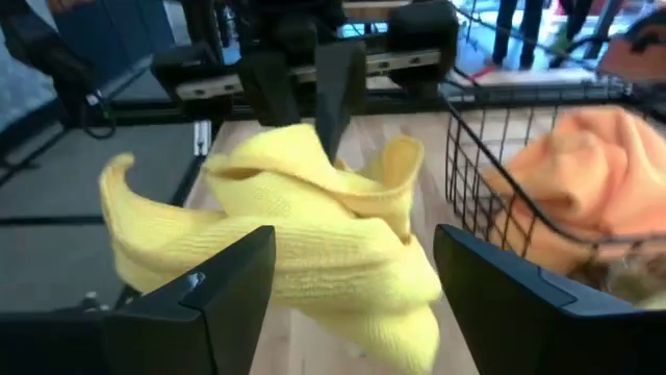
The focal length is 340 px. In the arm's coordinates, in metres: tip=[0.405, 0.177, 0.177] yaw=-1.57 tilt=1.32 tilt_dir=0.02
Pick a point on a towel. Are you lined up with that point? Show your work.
Towel: pixel (313, 250)
Going straight down, the gripper lands at: (364, 285)
Error right in the image ~ -0.018 m
Error up in the image ~ 0.008 m
Image right, in the arm's axes = (cos(yaw), sin(yaw)) = (cos(-1.57), sin(-1.57)) = (0.001, -1.000)
Image up, in the arm's axes = (-sin(yaw), cos(yaw)) = (1.000, 0.001)
Move = error right * image right + error up * image up = -0.018 * (0.001, -1.000) + 0.008 * (1.000, 0.001) = (0.008, 0.018) m
Goal = tip + move = (0.405, 0.177) + (0.008, 0.018) = (0.413, 0.195) m
Length of the move = sqrt(0.008**2 + 0.018**2) = 0.01970 m
Lined up (within 0.02 m)? 0.01970 < 0.02, so yes
